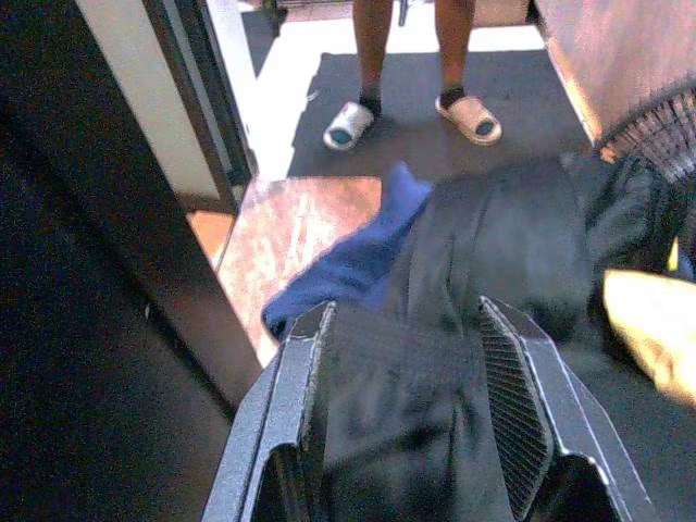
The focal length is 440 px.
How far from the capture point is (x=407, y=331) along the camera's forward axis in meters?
0.256

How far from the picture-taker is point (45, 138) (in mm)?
233

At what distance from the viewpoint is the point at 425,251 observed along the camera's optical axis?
28.9cm

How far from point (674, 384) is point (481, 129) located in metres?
1.090

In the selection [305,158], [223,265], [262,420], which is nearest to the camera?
[262,420]

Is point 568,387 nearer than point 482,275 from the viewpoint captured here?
Yes

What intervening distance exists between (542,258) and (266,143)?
1107 millimetres

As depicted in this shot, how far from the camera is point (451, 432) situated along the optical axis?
0.199 metres

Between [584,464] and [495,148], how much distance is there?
3.955 ft

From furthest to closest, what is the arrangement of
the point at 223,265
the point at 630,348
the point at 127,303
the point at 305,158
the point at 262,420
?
the point at 305,158
the point at 223,265
the point at 127,303
the point at 630,348
the point at 262,420

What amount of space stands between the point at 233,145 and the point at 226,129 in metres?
0.042

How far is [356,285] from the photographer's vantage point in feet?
1.042

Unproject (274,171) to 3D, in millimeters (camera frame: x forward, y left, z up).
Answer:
(1163, 205, 241)

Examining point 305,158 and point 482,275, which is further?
point 305,158

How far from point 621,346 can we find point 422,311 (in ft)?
0.342

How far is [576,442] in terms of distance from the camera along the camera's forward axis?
6.7cm

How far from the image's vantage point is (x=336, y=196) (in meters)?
1.086

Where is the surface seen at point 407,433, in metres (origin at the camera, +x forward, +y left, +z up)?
(0.205, -0.025, -0.079)

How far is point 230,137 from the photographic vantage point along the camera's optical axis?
3.451ft

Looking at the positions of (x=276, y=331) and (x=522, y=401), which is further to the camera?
(x=276, y=331)

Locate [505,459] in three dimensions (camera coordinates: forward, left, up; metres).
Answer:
(0.088, -0.030, -0.039)

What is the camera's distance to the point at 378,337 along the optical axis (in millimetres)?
258
